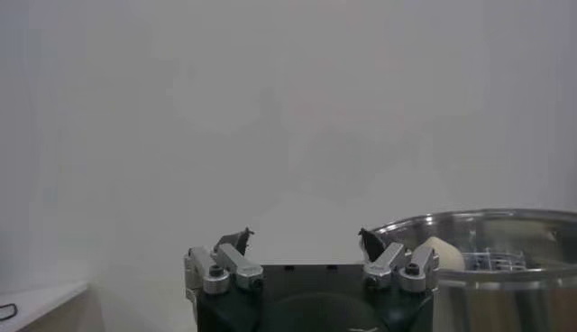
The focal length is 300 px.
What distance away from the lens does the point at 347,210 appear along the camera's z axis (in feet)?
2.361

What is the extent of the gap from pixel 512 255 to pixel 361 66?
47.9 cm

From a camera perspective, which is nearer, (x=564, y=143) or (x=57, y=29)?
(x=57, y=29)

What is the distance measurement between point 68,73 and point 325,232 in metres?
0.685

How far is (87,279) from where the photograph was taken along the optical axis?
27.31 inches

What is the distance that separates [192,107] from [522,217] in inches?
26.09

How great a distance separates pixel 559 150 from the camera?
2.551 feet

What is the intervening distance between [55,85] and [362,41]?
0.701 metres

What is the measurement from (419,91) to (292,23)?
345 millimetres

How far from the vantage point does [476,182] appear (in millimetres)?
757

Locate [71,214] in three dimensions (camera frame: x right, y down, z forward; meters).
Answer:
(-0.500, 0.100, 0.678)

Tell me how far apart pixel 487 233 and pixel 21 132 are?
96.6 centimetres

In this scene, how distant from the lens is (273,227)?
0.707 m

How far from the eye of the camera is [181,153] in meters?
0.680

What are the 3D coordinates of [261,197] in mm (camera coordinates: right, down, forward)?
(-65, 61, 699)

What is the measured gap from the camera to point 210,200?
69.2 centimetres

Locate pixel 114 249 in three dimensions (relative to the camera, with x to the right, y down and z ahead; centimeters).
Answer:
(-40.6, 18.3, 69.0)

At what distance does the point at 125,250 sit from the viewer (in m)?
0.691

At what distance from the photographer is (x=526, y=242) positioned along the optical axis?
465 mm
